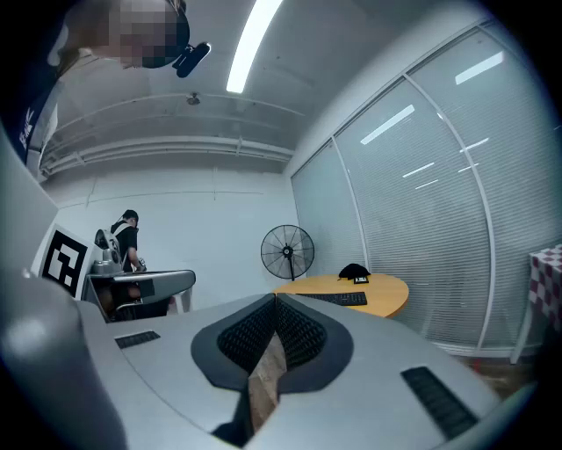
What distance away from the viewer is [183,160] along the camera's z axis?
185.2cm

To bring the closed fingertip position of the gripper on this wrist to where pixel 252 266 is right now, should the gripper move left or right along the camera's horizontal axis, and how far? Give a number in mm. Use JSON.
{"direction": "left", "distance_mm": 433}

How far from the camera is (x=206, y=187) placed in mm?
1938

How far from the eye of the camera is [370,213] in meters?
1.155

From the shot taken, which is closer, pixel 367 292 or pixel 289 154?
pixel 367 292

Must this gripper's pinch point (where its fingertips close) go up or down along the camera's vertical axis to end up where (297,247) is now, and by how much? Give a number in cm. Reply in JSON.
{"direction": "down", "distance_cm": 27.0}

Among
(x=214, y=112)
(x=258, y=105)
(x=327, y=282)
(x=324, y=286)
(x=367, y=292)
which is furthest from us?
(x=258, y=105)

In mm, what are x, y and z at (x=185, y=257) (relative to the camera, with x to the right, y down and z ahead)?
(-1334, 440, 1600)

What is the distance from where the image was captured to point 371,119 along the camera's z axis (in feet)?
3.174

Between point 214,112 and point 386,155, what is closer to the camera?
point 386,155

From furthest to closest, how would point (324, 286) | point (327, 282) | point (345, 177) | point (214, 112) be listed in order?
point (214, 112)
point (345, 177)
point (327, 282)
point (324, 286)

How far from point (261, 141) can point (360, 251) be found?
2.526 metres

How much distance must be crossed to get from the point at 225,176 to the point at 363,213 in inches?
84.06

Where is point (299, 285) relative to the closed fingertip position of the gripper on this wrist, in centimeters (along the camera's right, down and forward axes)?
(16.7, 45.9, 97.3)

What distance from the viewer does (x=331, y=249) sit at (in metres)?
1.635

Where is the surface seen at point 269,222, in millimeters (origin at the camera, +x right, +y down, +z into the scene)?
(-205, -47, 2246)

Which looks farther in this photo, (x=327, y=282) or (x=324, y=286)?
(x=327, y=282)

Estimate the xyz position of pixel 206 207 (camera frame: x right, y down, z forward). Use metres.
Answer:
(-1.141, -0.272, 1.875)

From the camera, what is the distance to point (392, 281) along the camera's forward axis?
0.682 m

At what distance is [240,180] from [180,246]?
4.678ft

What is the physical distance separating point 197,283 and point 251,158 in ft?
7.710

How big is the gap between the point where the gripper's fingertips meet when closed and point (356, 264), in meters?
1.256

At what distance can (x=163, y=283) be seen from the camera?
10.9cm

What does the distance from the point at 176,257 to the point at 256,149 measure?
2.067m

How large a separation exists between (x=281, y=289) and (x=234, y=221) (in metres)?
1.381

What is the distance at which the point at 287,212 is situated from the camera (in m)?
2.446

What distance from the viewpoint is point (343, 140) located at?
1.325 m
